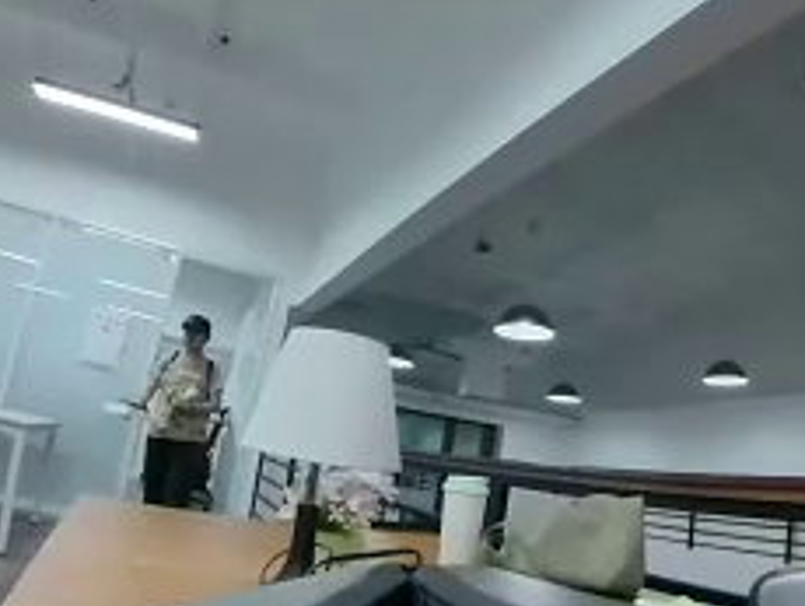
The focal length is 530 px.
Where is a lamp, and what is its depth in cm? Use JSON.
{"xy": [330, 394], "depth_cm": 63.3}
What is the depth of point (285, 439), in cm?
60.5
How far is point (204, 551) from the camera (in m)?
0.813
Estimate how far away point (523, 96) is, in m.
1.956
